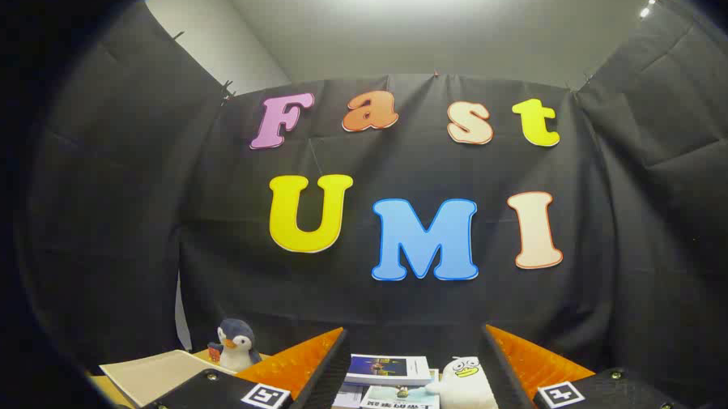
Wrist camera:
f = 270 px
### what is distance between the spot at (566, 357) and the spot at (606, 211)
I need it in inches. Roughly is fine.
I get 23 inches.

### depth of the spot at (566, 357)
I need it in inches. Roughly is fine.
Estimated at 20 inches.

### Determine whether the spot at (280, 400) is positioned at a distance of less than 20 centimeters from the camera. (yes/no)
yes

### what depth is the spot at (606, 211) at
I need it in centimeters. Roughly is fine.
The depth is 62 centimeters.

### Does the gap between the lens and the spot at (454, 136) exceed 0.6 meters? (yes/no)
yes

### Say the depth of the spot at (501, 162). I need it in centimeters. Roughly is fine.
Roughly 87 centimeters.

